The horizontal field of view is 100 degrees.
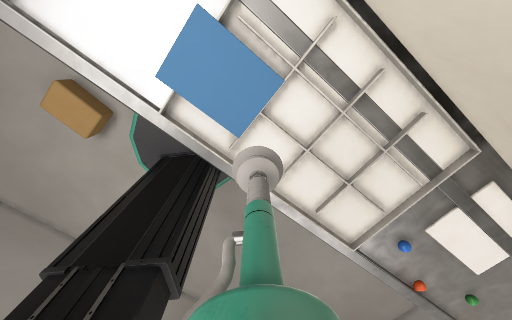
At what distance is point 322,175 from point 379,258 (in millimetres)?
281

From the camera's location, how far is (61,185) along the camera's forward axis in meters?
1.405

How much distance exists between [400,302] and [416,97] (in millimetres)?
2223

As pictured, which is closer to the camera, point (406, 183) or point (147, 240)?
point (406, 183)

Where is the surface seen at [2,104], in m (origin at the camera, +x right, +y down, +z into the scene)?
(-1.410, -0.309, 1.204)

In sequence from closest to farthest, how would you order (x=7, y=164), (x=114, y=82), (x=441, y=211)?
(x=114, y=82), (x=441, y=211), (x=7, y=164)

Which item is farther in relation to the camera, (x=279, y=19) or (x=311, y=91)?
(x=311, y=91)

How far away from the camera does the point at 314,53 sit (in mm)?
335

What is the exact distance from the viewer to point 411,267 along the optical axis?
0.529 metres

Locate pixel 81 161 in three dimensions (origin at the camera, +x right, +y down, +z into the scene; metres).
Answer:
(-1.079, 0.009, 1.339)

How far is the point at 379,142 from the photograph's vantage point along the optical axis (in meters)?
0.393

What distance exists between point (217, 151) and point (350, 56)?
267 mm

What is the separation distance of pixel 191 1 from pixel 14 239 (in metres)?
1.894

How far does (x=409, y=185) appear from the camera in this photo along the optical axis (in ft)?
1.405

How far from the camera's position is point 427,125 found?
382 mm

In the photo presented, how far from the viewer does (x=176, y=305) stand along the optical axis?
5.511ft

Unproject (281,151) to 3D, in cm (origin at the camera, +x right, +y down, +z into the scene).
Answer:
(4.7, -1.6, 40.0)

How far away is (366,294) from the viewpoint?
1.818 metres

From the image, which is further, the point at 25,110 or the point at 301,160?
the point at 25,110

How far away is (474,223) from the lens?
468 millimetres

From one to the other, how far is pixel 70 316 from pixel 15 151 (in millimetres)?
1519

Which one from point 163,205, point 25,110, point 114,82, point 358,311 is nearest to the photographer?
point 114,82

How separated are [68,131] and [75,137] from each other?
47 millimetres
